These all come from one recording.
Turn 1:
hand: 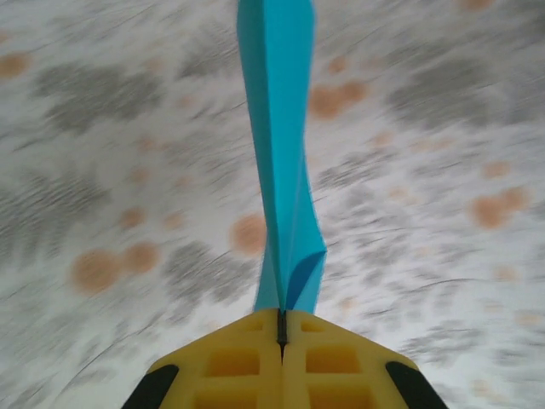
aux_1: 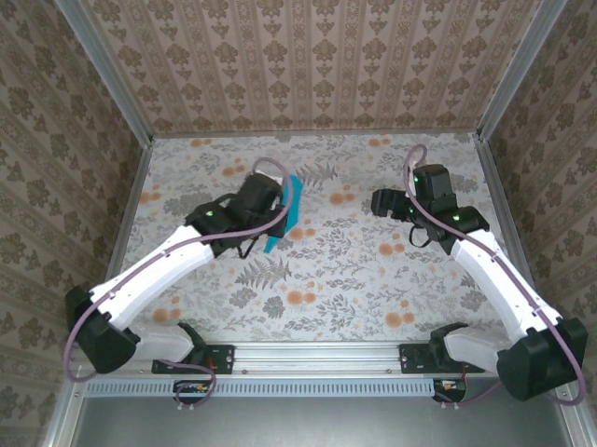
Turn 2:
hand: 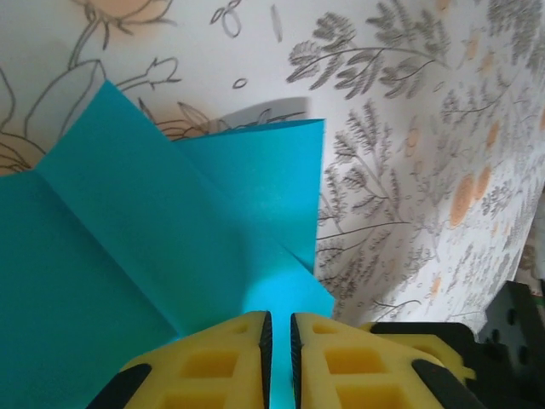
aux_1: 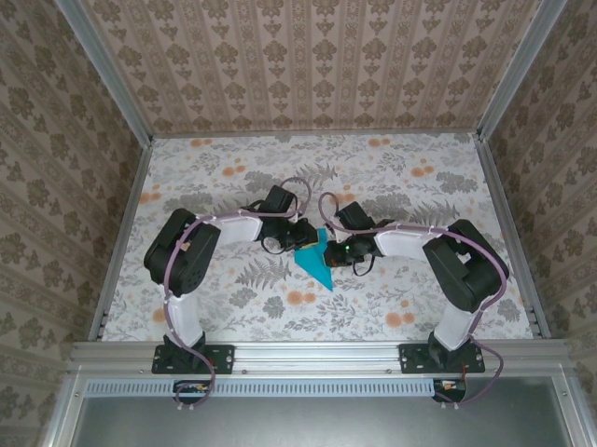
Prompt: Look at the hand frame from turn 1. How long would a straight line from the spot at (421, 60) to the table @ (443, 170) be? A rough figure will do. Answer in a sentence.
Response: The segment joining the spot at (421, 60) and the table @ (443, 170) has a length of 15 cm.

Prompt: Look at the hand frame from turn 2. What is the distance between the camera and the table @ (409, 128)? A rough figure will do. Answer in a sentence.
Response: The camera sees the table @ (409, 128) at a depth of 15 cm.

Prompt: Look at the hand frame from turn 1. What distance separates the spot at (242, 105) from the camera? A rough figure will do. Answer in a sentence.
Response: The image puts the spot at (242, 105) at a depth of 36 cm.

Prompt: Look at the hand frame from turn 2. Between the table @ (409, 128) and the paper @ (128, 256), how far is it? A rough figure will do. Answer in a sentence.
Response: distance from the paper @ (128, 256) to the table @ (409, 128) is roughly 13 cm

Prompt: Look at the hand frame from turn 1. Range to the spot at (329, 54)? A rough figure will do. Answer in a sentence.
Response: Relative to the camera, the spot at (329, 54) sits at a depth of 40 cm.

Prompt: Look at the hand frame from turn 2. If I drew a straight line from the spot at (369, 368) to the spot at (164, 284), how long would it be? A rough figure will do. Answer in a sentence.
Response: The distance separating the spot at (369, 368) and the spot at (164, 284) is roughly 5 cm.

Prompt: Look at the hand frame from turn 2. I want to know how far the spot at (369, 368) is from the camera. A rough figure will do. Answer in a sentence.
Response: The z-distance from the camera to the spot at (369, 368) is 7 cm.

